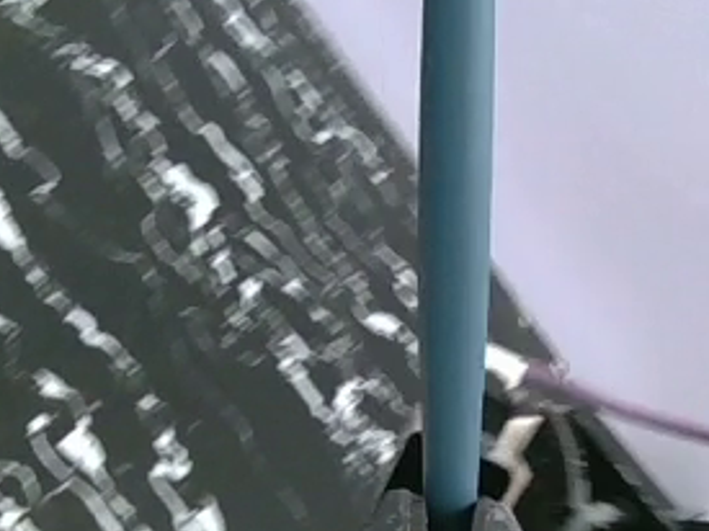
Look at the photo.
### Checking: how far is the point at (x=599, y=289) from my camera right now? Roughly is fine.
78 cm

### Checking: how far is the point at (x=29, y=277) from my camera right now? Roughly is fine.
45 cm

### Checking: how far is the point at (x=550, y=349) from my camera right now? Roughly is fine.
76 cm

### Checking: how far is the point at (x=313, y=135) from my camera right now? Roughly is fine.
69 cm

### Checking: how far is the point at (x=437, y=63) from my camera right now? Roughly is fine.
12 cm

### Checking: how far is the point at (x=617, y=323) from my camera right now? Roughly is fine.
78 cm

